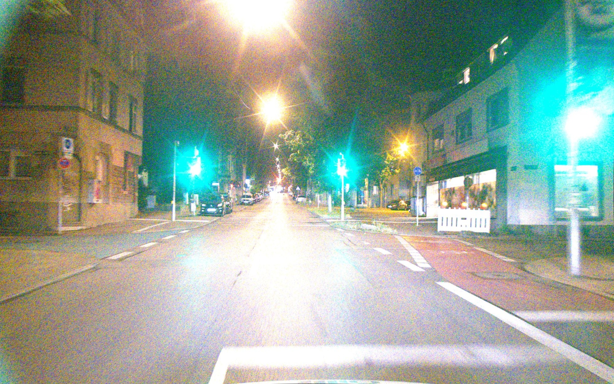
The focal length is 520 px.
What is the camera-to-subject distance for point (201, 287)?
8718 millimetres

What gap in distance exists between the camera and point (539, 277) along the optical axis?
392 inches

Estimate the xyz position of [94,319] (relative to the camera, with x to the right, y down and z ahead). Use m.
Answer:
(-2.73, 1.56, 6.48)

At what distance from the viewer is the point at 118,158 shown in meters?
27.0

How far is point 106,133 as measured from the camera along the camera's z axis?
25135 millimetres

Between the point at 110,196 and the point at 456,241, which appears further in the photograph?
the point at 110,196

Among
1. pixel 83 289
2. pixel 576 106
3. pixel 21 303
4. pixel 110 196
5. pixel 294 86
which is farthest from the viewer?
pixel 294 86

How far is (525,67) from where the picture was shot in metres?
22.9

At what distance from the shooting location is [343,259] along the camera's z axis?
12.5m

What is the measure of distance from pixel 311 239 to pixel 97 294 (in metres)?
10.4

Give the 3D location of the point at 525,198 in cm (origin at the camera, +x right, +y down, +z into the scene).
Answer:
(937, 42, 2265)

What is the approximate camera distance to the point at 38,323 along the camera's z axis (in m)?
6.34

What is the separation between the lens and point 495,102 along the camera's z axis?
2590 cm

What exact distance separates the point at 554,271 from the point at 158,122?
36.0 meters

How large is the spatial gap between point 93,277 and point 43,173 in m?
14.0

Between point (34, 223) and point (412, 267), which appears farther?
point (34, 223)

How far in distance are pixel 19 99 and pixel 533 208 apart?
74.7 ft

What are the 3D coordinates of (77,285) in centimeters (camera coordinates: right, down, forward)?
(-414, 162, 911)

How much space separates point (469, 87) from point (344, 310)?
22940 mm

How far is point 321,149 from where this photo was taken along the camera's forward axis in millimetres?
34736

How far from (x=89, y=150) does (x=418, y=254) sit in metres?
16.3

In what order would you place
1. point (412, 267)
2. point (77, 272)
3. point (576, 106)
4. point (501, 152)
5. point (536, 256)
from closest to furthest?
1. point (576, 106)
2. point (77, 272)
3. point (412, 267)
4. point (536, 256)
5. point (501, 152)
